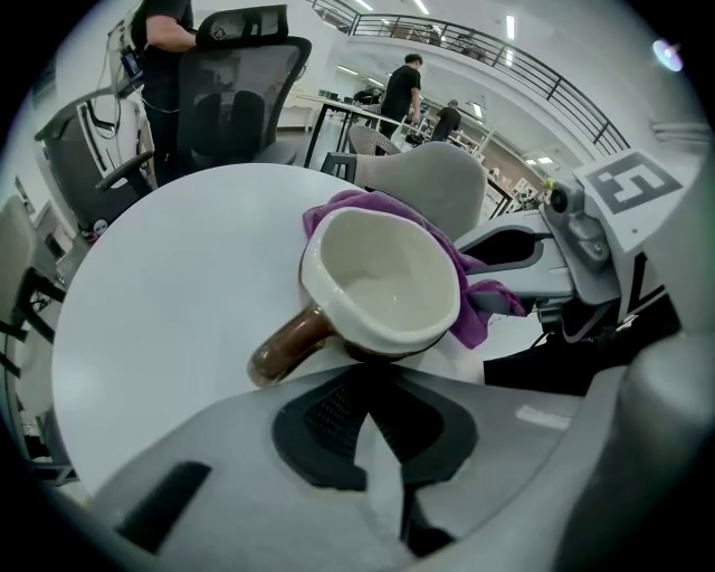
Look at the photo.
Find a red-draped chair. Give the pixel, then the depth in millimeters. This image doesn't seem to have a red-draped chair in it.
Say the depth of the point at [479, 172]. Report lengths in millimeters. It's roughly 432 millimeters from the lens.
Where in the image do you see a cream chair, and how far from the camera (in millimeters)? [436, 184], 538 millimeters
